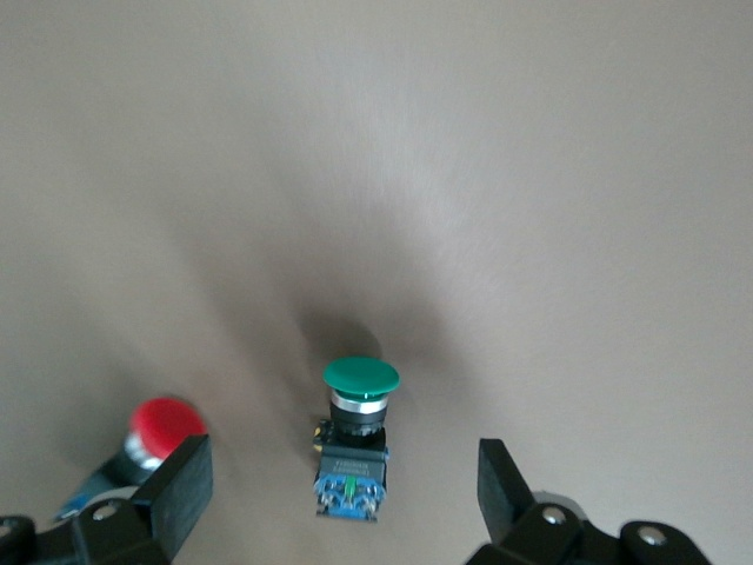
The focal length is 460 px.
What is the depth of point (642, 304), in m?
0.243
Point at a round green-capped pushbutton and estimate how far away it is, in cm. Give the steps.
Position in the image: (357, 377)
Edge pixels: (324, 378), (399, 378)
Span in pixels = 399 - 324 = 75 px
True span ~ 3.8 cm
Distance = focal length * true span / span in pixels = 460 * 3.8 / 75 = 23.3 cm
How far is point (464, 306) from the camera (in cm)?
24.4
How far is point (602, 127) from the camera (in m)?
0.231
